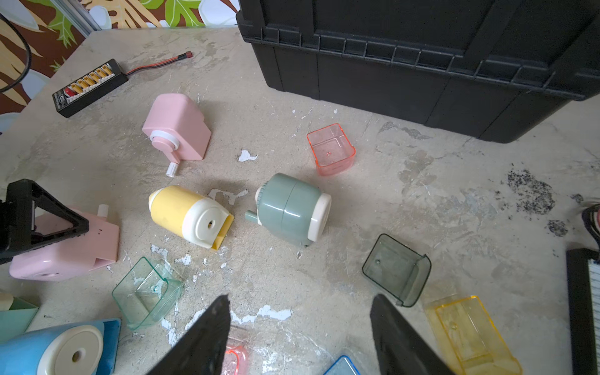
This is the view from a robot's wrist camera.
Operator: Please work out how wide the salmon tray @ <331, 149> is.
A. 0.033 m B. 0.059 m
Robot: B. 0.059 m
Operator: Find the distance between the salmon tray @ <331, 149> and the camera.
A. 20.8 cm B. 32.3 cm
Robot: B. 32.3 cm
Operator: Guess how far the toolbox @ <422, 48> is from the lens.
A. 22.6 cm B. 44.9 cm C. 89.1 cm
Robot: A. 22.6 cm
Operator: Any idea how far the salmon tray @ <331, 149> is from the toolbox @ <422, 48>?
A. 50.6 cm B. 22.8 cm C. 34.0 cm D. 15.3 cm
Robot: D. 15.3 cm
